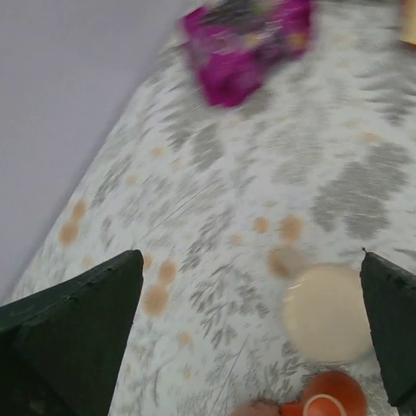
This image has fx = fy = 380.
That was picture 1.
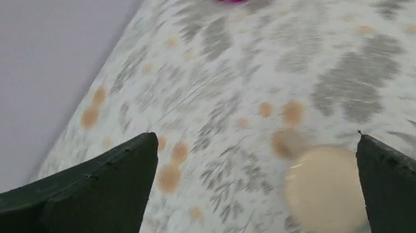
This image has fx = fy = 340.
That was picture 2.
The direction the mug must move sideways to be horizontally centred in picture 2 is left.
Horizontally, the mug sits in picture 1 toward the right.
